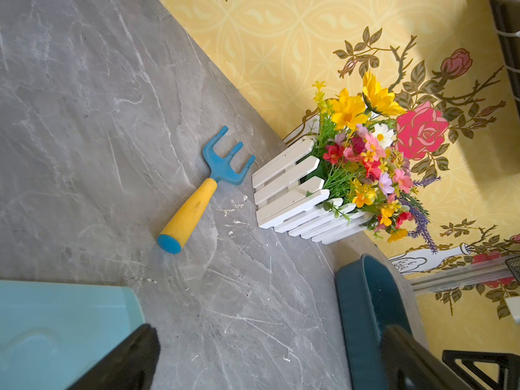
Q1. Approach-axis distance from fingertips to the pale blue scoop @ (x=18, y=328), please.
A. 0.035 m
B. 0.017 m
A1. A. 0.035 m

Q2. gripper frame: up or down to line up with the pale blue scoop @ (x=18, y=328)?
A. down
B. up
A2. A. down

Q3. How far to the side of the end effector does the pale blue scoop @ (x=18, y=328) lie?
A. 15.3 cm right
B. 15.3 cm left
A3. B. 15.3 cm left

